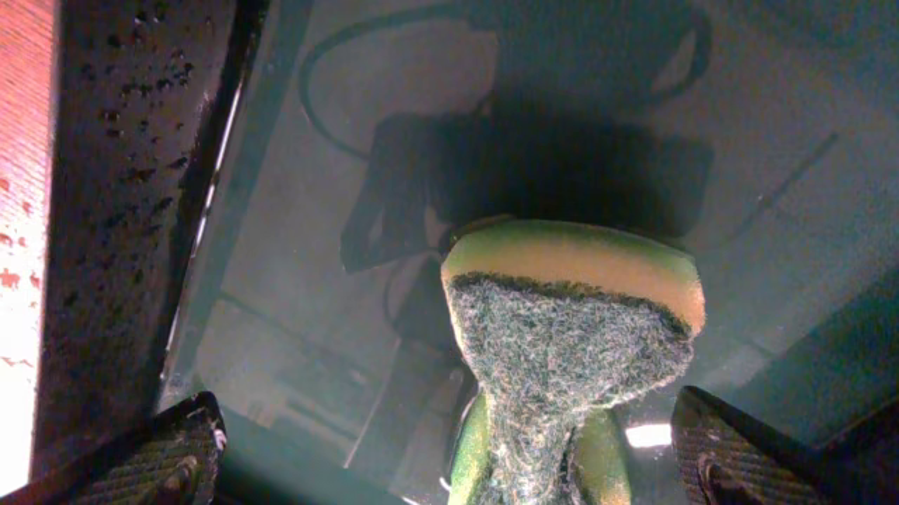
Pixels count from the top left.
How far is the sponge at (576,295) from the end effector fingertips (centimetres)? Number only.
4

